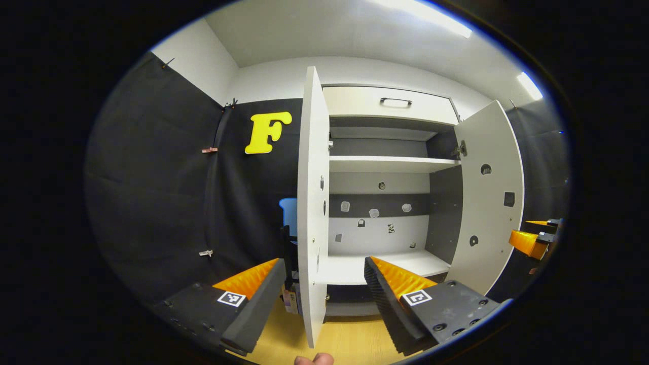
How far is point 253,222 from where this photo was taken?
2.793 feet

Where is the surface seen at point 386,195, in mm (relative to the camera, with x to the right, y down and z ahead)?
(307, 61, 739)

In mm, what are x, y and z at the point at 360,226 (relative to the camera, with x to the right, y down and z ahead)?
(180, 231, 748)

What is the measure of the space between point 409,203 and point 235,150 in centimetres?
104.8

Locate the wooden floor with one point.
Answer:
(350, 344)

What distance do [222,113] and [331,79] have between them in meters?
0.895

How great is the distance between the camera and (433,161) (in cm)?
45.3

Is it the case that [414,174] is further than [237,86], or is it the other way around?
[237,86]

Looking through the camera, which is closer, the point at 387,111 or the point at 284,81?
the point at 387,111

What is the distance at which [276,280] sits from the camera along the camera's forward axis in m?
0.107

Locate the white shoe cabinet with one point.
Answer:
[388,165]

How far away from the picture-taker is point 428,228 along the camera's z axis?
675mm

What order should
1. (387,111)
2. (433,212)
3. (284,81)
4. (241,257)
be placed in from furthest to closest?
(284,81) → (241,257) → (433,212) → (387,111)

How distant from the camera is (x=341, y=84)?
1.618 ft

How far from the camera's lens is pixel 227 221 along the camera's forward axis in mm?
835

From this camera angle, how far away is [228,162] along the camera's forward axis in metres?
0.861

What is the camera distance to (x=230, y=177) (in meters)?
0.852

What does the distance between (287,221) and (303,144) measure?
2.413 feet

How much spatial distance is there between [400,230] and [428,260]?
0.232 metres
